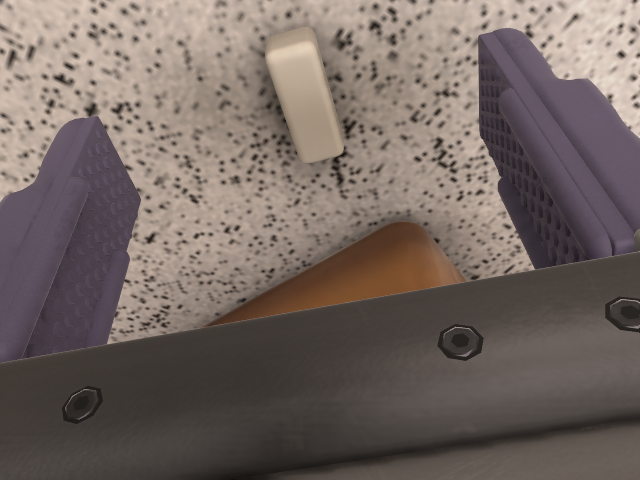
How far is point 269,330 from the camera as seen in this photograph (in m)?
0.07

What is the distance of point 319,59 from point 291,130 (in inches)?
0.99

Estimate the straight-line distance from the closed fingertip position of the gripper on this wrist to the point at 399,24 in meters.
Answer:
0.06

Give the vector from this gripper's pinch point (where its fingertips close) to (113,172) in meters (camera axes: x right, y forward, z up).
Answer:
(-0.046, -0.004, -0.013)

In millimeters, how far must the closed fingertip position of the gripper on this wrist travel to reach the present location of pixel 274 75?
32

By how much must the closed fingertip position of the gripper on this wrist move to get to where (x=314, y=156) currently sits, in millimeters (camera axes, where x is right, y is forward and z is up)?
(5, 44, -2)

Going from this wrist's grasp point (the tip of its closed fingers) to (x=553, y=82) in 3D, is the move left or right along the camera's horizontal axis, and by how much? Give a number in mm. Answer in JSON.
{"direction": "right", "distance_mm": 52}

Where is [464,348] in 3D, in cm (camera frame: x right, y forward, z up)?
(1.5, 6.1, -1.2)

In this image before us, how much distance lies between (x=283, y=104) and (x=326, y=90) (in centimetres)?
1.4

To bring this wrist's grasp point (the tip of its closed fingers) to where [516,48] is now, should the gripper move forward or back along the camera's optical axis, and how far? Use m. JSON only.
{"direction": "back", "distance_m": 0.024}

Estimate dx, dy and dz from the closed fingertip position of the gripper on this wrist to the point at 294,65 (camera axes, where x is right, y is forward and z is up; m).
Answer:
(-0.001, 0.022, 0.022)

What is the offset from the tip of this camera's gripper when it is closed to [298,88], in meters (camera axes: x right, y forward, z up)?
(0.000, 0.027, 0.016)

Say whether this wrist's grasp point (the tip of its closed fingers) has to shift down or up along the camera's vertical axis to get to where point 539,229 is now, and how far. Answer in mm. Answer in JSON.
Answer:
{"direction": "down", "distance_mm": 28}

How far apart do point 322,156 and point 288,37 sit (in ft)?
0.13

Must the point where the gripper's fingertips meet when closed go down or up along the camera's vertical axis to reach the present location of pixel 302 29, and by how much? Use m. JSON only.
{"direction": "up", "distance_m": 0.034}

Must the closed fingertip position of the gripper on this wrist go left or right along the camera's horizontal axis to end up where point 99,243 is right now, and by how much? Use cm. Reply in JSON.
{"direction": "left", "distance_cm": 4.4}

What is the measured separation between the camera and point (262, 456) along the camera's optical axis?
57 millimetres

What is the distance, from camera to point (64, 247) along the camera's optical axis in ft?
0.37

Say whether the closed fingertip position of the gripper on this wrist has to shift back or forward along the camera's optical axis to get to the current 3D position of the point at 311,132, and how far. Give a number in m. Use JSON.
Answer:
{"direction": "forward", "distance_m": 0.038}

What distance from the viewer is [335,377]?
2.44 inches
